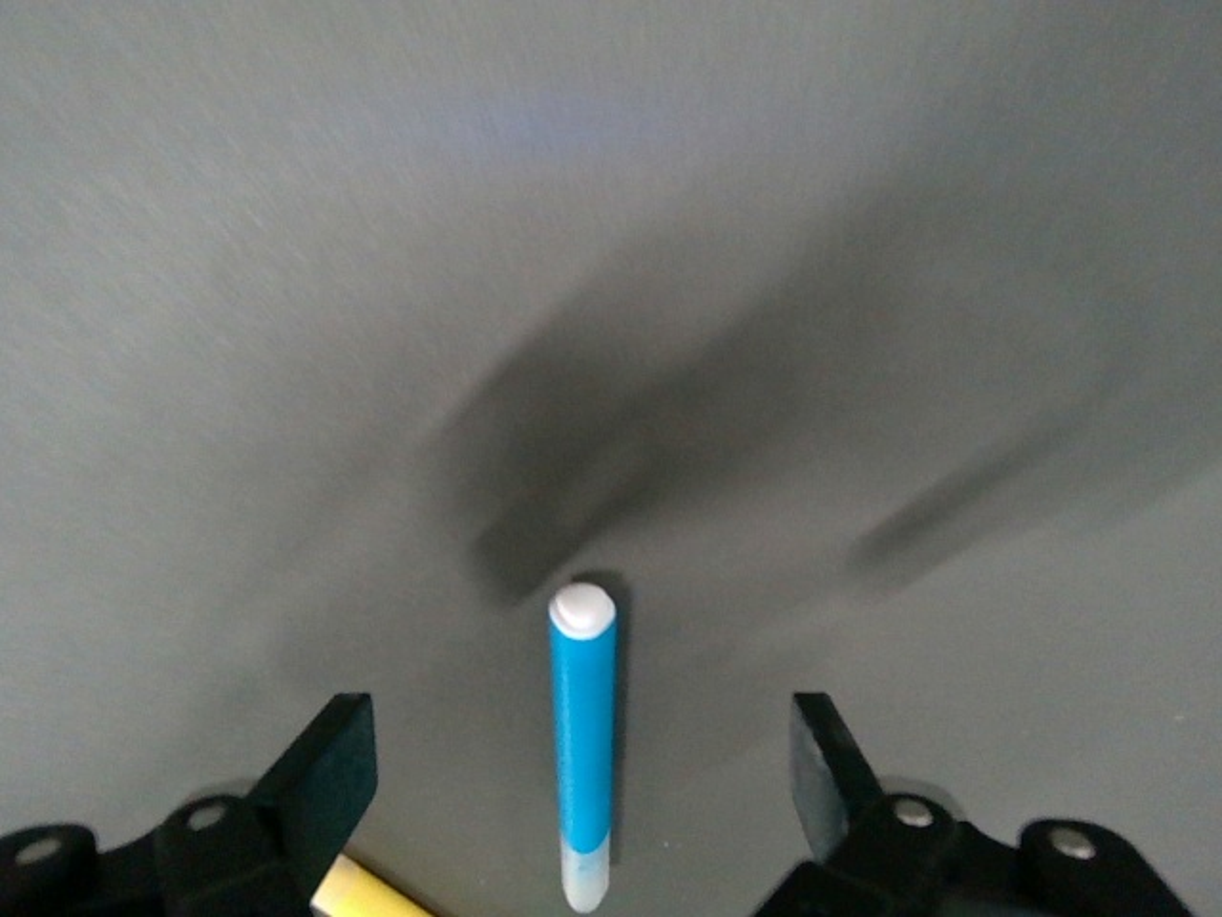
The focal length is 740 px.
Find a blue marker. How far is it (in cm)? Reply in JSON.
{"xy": [583, 610], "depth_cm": 15.6}
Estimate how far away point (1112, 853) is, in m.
0.09
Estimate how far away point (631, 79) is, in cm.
11.5
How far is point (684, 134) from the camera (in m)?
0.12
